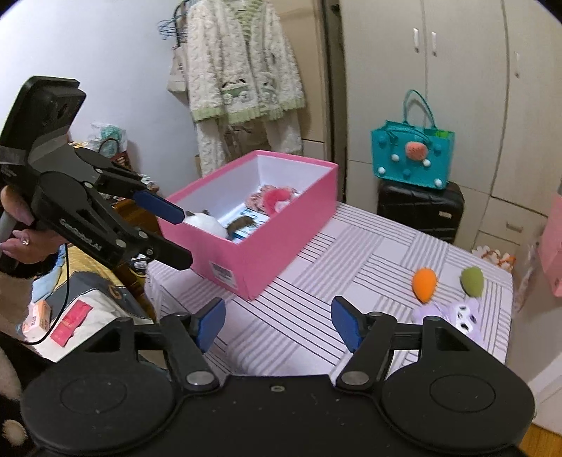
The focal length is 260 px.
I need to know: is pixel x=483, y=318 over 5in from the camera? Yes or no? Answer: Yes
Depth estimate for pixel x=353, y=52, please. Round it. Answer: 32in
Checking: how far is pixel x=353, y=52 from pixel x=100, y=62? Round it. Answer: 49in
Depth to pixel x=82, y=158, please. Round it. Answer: 7in
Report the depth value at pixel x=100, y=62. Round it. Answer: 34in
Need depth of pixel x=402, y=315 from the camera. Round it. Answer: 13in
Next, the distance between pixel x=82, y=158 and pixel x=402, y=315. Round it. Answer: 16in
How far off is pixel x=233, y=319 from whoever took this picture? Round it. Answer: 14in
